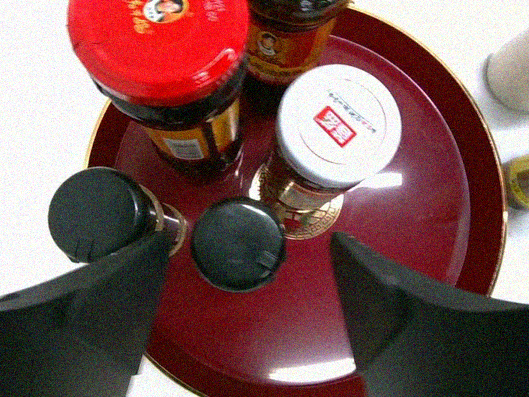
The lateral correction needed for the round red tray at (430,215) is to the right.
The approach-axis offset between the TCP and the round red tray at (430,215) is 71mm.
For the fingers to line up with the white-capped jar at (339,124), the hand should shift 44mm to the right.
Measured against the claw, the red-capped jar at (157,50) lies left.
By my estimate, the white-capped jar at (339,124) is 157mm from the camera.
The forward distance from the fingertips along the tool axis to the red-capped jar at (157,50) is 32mm.
